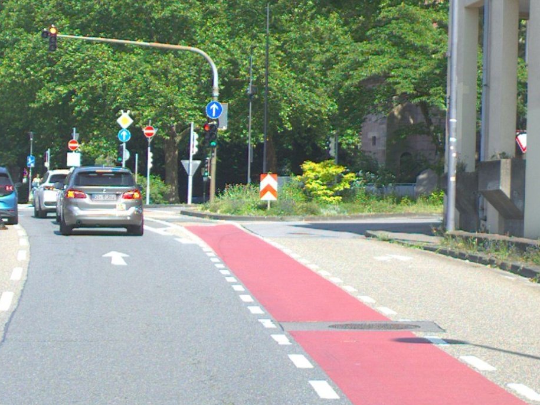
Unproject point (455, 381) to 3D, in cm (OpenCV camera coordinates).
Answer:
(130, 125, 1416)

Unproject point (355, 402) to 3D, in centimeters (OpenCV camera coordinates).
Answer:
(54, 126, 1280)

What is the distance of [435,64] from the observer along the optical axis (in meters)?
63.9

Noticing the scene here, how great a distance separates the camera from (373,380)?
14258 mm

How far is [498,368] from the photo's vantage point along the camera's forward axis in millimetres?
15095

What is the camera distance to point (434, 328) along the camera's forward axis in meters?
19.1

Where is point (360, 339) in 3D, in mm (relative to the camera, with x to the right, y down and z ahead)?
(787, 1185, 17596)

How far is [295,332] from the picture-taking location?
18643mm

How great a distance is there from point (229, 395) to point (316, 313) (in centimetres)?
816

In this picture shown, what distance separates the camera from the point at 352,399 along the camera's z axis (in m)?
12.9

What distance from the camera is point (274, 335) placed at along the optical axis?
18.1 metres

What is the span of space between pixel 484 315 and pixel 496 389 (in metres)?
7.28

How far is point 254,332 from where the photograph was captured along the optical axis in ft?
60.1

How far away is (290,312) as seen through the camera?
69.4 feet
